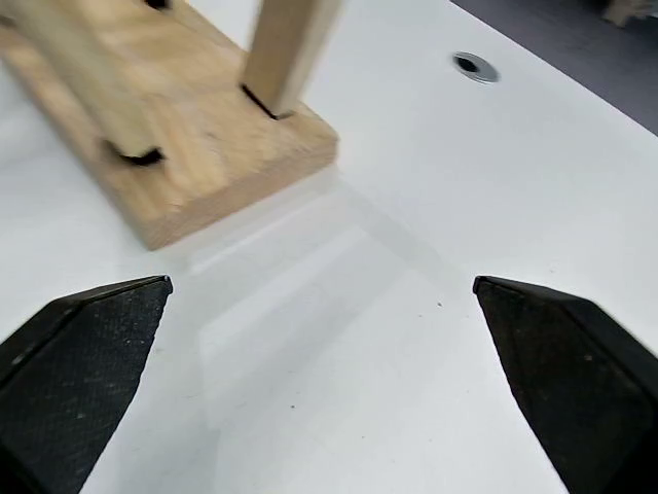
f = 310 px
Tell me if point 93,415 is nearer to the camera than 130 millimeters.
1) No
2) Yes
2)
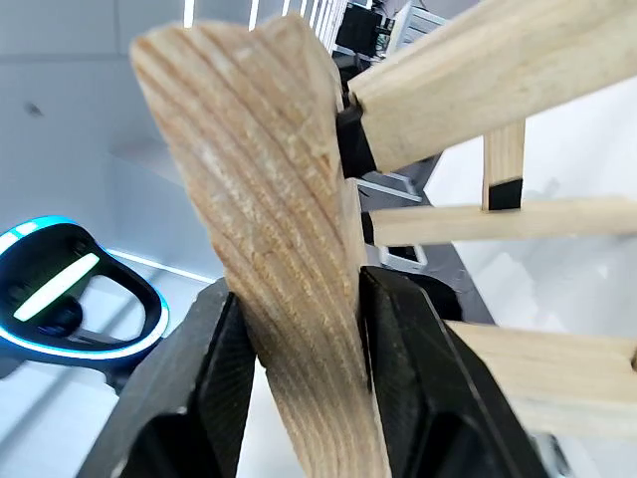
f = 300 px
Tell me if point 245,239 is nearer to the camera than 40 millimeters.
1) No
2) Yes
1)
